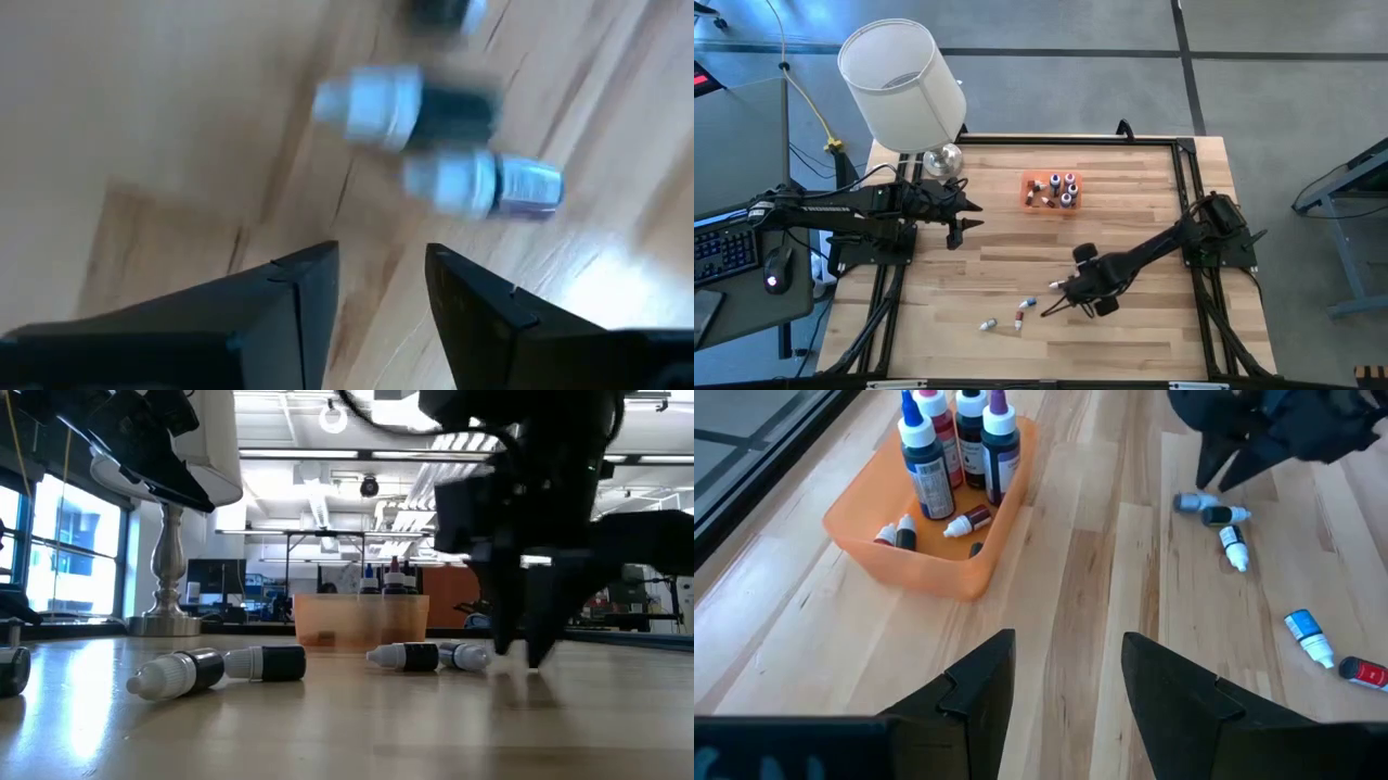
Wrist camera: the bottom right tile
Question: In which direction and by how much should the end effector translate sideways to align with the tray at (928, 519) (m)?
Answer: left 0.126

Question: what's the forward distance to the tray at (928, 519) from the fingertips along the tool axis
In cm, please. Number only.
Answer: 25.7

